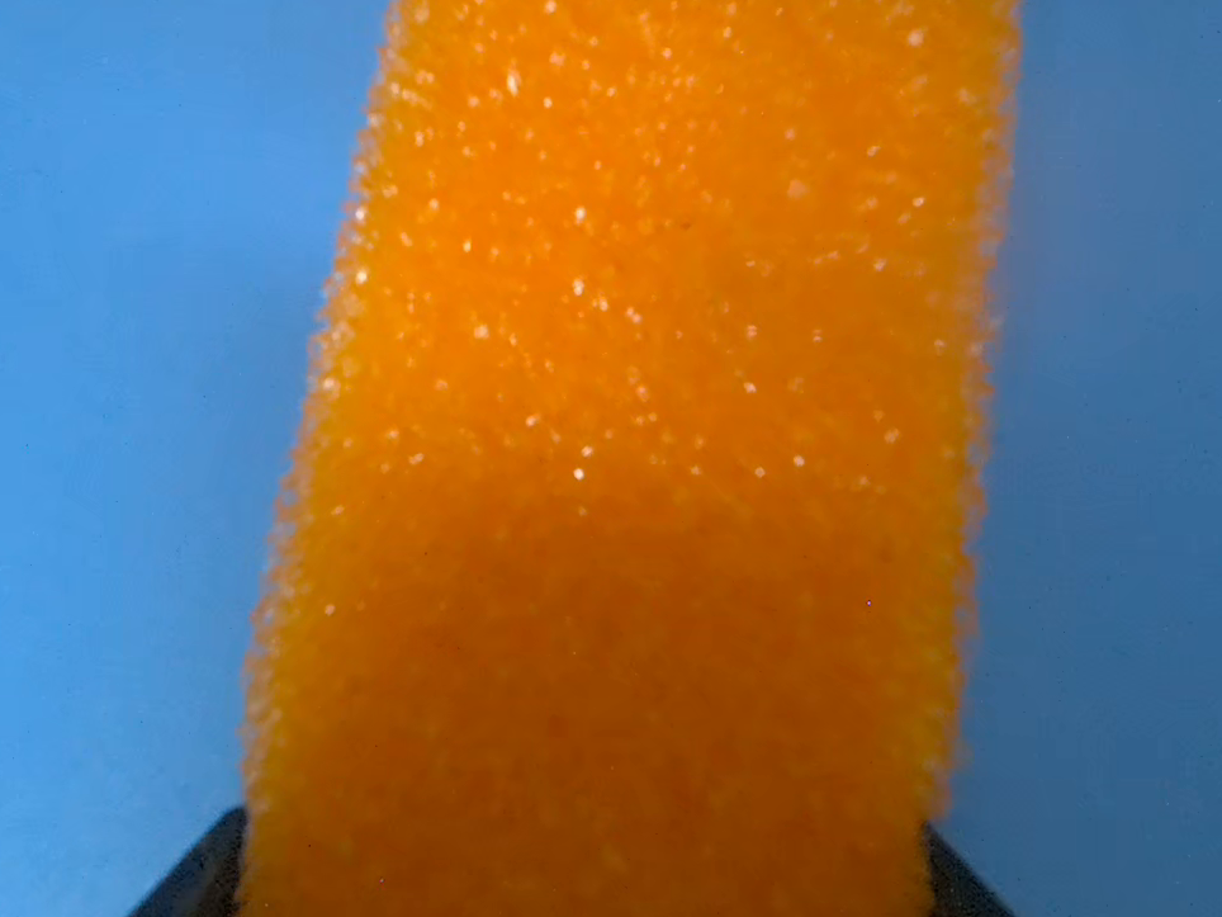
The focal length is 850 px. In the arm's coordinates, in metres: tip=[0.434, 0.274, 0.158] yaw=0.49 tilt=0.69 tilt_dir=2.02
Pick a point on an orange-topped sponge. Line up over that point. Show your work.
Orange-topped sponge: at (617, 608)
Where the gripper would land: (590, 847)
Gap right in the image ≈ 0.001 m
Gap up in the image ≈ 0.025 m
Image right, in the arm's axes = (cos(yaw), sin(yaw)) = (cos(0.49), sin(0.49)) = (0.882, 0.471)
Image up, in the arm's axes = (-sin(yaw), cos(yaw)) = (-0.471, 0.882)
Move = gap right × image right + gap up × image up = 0.001 × (0.882, 0.471) + 0.025 × (-0.471, 0.882) = (-0.011, 0.023) m
Goal = tip + move = (0.434, 0.274) + (-0.011, 0.023) = (0.423, 0.297) m
Distance to move = √((-0.011)² + 0.023²) = 0.025 m
Lined up already (within 0.02 m)? 0.025 ≥ 0.02, so no
